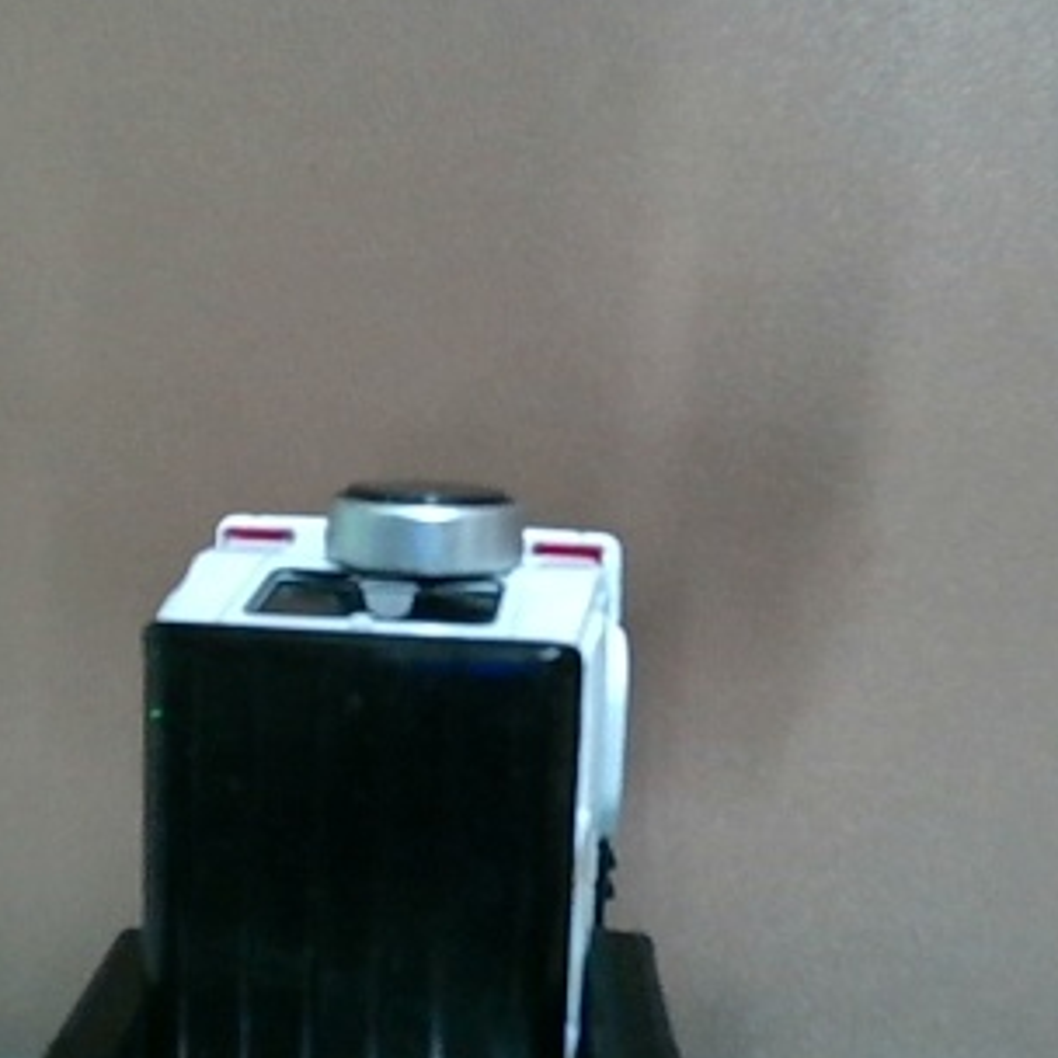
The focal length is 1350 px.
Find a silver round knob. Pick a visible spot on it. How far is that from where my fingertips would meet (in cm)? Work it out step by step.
Where the fingertips would meet: pixel (389, 1007), depth ≈ 16.4 cm
Silver round knob: pixel (436, 530), depth ≈ 13.5 cm
Forward = object depth - fingertip depth = 13.5 - 16.4 = -2.9 cm
Right of the fingertips ≈ 0.7 cm
Down from the fingertips ≈ -5.8 cm
Distance = √(forward² + right² + down²) = √((-2.9)² + 0.7² + (-5.8)²) = 6.5 cm
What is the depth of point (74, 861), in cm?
17.9
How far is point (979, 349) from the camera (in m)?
0.16
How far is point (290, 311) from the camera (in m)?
0.17
